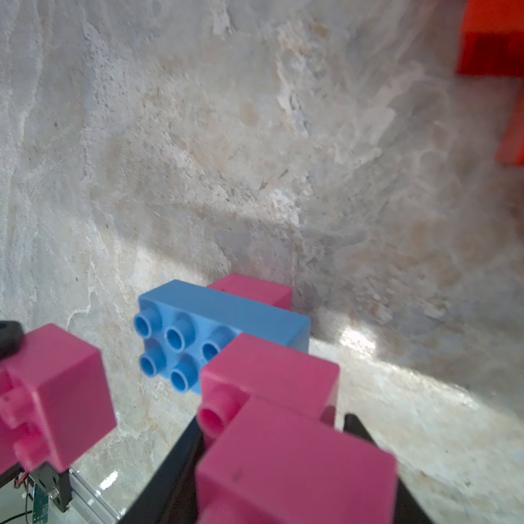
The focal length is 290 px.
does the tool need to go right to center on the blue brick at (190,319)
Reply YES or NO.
NO
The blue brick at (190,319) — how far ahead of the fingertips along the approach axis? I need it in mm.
Around 20 mm forward.
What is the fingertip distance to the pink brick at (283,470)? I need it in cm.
About 4.4 cm.
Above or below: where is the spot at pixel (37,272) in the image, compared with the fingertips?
In the image, the spot at pixel (37,272) is above the fingertips.
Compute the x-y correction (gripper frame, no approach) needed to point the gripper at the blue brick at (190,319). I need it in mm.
Move the gripper 32 mm left and 26 mm up.
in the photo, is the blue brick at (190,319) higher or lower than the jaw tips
In the photo, the blue brick at (190,319) appears higher than the jaw tips.
